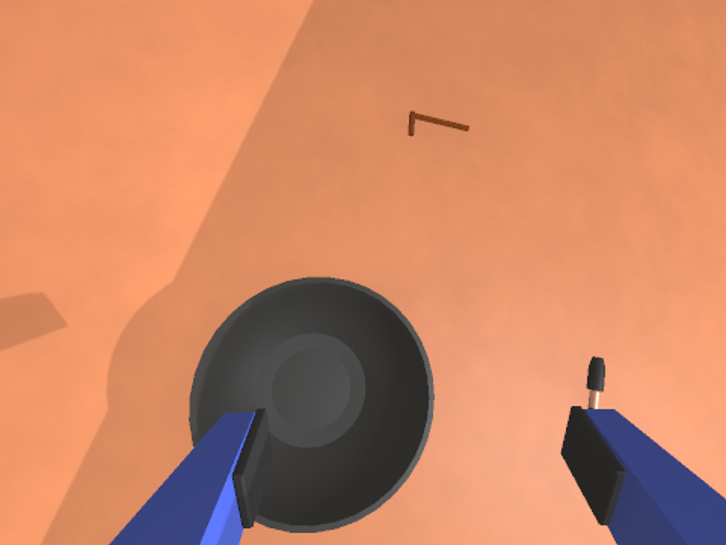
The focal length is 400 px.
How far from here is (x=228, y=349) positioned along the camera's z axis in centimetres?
20.9

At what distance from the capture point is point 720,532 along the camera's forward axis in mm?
61

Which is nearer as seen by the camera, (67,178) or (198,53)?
(67,178)

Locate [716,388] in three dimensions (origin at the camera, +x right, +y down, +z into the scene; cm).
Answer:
(28.1, 9.2, 31.0)

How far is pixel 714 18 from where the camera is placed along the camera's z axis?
39.5 cm

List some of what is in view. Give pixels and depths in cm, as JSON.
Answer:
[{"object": "hex key", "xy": [433, 121], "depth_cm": 29.0}, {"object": "plug", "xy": [595, 381], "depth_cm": 27.5}, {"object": "bowl", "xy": [322, 397], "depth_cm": 23.6}]

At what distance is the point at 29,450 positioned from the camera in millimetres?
203

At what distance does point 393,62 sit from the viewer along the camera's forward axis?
29.5cm

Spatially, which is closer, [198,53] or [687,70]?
[198,53]

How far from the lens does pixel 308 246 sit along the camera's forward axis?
0.836ft

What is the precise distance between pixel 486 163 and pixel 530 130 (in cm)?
5.3

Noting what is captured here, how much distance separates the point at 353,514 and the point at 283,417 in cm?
6.5

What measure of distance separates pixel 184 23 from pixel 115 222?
0.142 metres

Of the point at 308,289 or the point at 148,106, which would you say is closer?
the point at 308,289

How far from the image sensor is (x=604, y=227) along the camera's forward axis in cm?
31.3

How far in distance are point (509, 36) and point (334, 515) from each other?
36.7 cm

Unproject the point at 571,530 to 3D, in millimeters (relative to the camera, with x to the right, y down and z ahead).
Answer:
(138, 171, 261)

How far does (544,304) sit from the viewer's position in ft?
0.943
